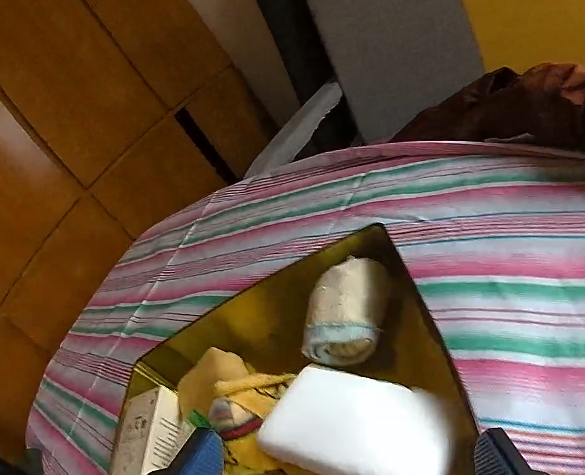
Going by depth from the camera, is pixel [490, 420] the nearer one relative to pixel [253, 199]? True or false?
true

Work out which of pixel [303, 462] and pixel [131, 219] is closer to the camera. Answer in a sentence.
Weighing pixel [303, 462] against pixel [131, 219] for camera distance, the nearer is pixel [303, 462].

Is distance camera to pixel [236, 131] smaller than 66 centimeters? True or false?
false

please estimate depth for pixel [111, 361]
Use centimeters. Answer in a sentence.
In this image, the depth of pixel [111, 361] is roughly 50.1 centimeters.

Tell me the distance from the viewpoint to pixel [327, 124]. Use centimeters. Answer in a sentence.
The distance between the lens and pixel [327, 124] is 102.1 centimeters.

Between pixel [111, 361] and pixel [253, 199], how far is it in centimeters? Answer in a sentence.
The distance of pixel [253, 199] from pixel [111, 361] is about 32.3 centimeters.

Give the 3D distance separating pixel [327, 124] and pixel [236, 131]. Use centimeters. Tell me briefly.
Straight-line distance, pixel [327, 124] to pixel [236, 131]: 44.7 centimeters.

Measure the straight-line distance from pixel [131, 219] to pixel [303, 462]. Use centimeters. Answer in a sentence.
Pixel [303, 462] lies at a distance from pixel [131, 219] of about 98.7 centimeters.

